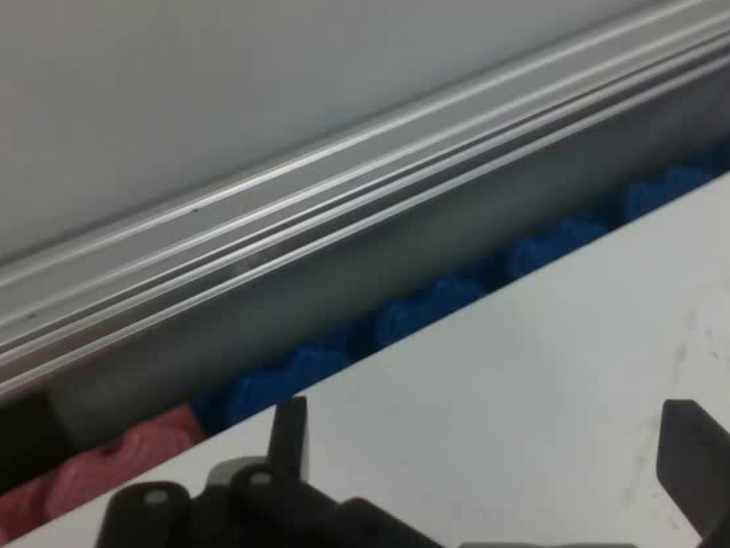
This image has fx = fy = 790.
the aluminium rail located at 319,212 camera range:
51.6 cm
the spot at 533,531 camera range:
40.8 cm
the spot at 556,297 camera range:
48.8 cm
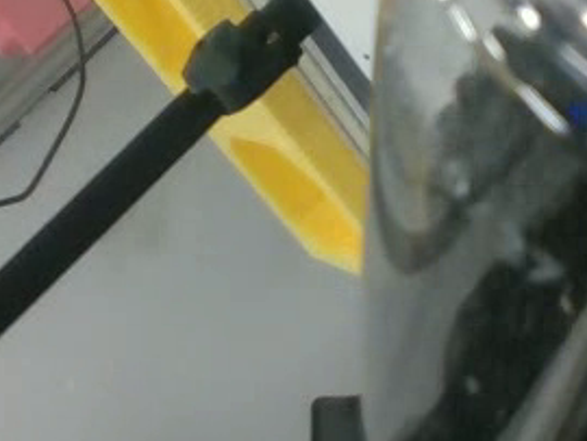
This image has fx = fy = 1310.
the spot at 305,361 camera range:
114.0 cm
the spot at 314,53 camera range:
70.5 cm
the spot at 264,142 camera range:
80.4 cm
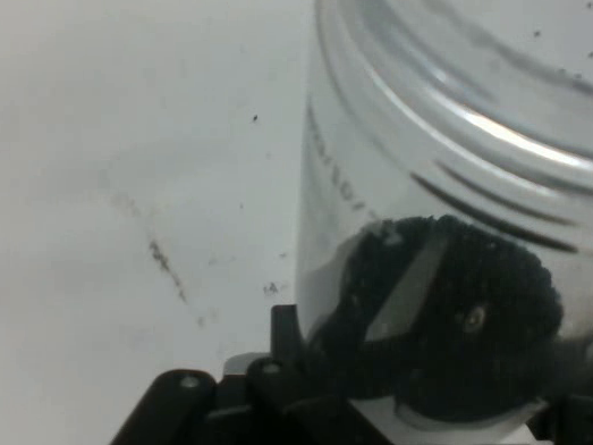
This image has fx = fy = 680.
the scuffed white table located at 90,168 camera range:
37.8 cm
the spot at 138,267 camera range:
34.4 cm
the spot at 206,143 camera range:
37.9 cm
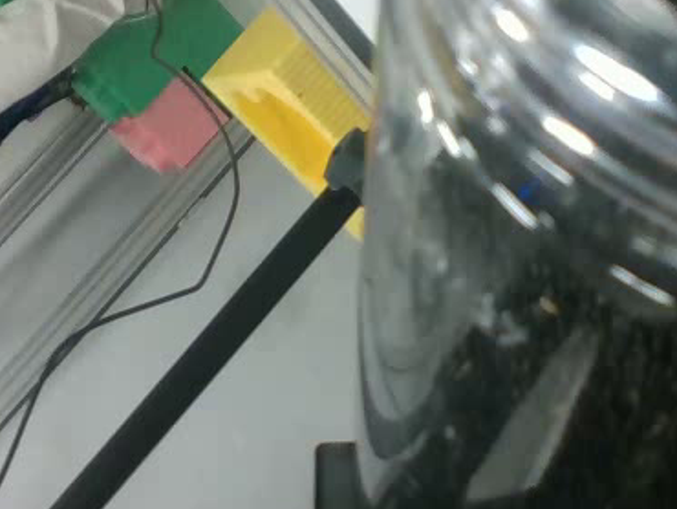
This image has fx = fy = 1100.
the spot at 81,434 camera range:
174.7 cm
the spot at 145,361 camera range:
175.6 cm
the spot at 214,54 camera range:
203.7 cm
